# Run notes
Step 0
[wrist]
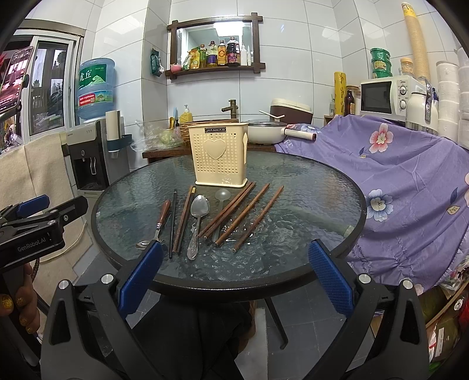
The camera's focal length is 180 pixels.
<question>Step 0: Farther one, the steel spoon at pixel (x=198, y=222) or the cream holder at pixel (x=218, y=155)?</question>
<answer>cream holder</answer>
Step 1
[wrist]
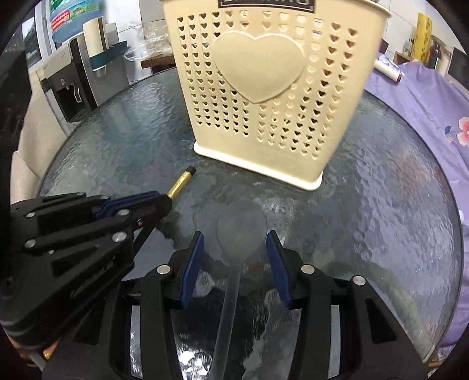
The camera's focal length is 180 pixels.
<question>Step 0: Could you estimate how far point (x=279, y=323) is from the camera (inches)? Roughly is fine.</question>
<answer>23</answer>
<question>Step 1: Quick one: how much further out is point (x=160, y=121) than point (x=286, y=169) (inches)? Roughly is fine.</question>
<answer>3</answer>
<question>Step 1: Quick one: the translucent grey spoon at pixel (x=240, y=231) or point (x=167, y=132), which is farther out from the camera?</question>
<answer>point (x=167, y=132)</answer>
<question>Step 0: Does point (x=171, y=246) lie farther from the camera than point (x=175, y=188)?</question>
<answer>No.</answer>
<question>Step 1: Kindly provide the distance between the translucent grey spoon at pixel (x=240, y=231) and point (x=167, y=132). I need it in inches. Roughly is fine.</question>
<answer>6</answer>
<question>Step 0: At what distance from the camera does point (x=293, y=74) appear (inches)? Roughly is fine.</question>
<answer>45</answer>
